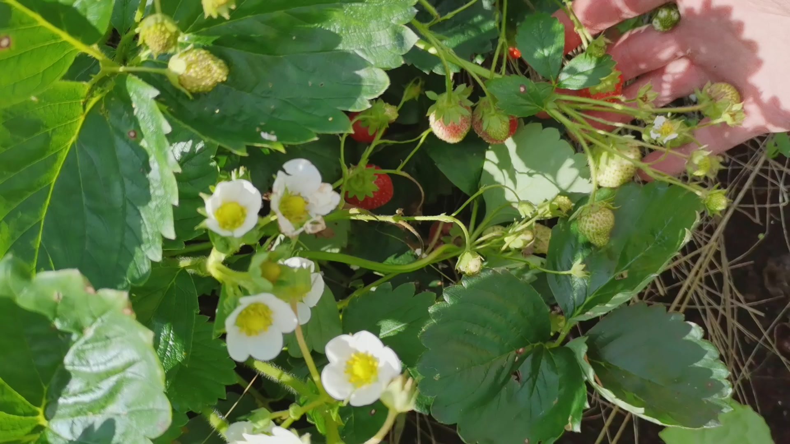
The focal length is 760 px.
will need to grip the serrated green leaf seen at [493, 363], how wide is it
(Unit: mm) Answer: about 47 mm
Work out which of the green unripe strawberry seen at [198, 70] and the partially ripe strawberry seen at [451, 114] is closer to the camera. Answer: the green unripe strawberry
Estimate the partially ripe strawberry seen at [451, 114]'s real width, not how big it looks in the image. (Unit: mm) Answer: about 15 mm
